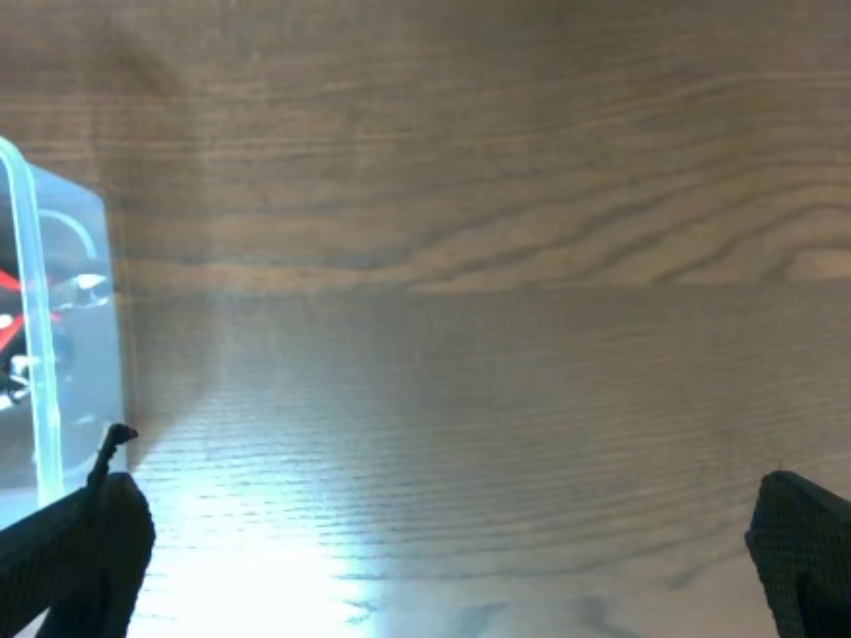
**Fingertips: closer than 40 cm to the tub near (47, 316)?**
yep

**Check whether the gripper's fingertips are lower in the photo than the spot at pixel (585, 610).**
nope

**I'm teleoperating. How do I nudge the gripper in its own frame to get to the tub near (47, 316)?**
left 16.2 cm, down 4.3 cm, forward 15.3 cm

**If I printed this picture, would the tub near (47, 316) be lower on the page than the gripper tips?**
nope

